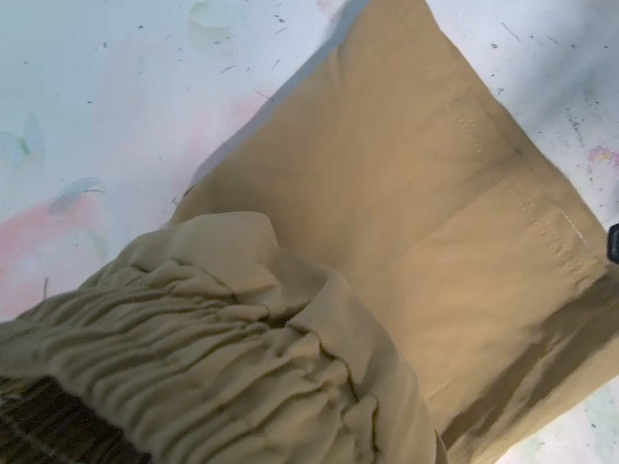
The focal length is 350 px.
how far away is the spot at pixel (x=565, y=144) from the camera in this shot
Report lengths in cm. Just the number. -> 23.9
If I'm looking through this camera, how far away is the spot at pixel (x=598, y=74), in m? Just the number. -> 0.239
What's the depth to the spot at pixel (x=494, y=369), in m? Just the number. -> 0.224
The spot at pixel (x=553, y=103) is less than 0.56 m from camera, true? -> Yes
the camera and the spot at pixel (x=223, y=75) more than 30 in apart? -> No
